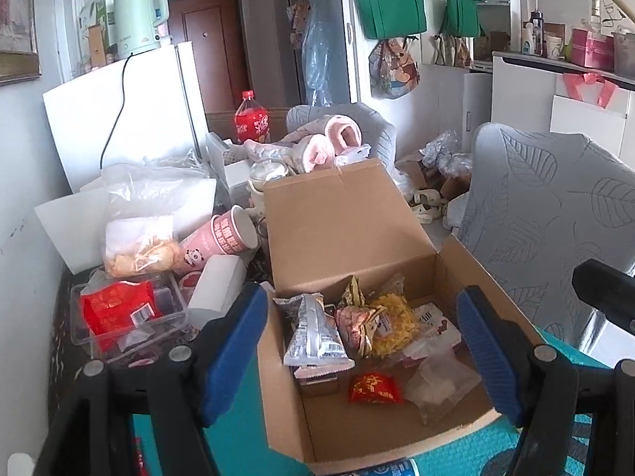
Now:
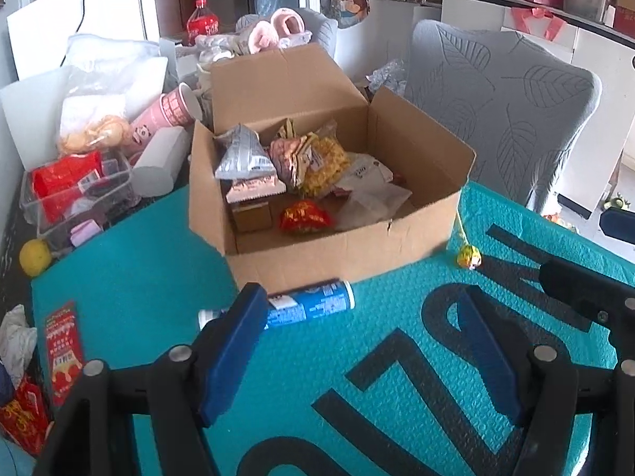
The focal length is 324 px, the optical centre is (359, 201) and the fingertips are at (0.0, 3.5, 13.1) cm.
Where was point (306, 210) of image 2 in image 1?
[375, 386]
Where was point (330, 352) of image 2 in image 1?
out of view
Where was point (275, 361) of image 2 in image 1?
out of view
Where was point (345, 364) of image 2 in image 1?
out of view
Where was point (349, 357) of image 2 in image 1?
out of view
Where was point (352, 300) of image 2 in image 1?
[417, 475]
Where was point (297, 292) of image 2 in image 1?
[367, 472]
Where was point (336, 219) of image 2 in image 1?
[404, 390]
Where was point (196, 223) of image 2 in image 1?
[274, 438]
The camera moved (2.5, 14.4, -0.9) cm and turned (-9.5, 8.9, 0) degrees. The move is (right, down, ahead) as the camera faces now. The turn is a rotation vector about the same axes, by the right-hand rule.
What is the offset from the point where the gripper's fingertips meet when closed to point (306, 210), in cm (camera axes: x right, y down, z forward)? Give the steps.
In image 1: (375, 386)
Lens distortion: too large to triangulate
Estimated depth: about 36.5 cm
Right of the camera = (x - centre x) * depth / focal length = (306 - 359) * 36.5 / 324 = -6.0 cm
Down from the camera = (y - centre y) * depth / focal length = (210 - 201) * 36.5 / 324 = 1.0 cm
From the fingertips = (right, down, depth) - fingertips = (-6.0, 1.0, 36.5) - (0.0, 3.5, 13.1) = (-6.0, -2.5, 23.4) cm
Between the fingers? no
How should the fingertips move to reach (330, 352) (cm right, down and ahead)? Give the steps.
In image 1: out of view, so can't triangulate
Estimated depth: about 26.9 cm
Right of the camera: about -2.6 cm
Down from the camera: about 13.6 cm
From the fingertips = (right, down, depth) - fingertips = (-2.6, 13.6, 26.9) - (0.0, 3.5, 13.1) = (-2.6, 10.1, 13.8) cm
Between the fingers? no
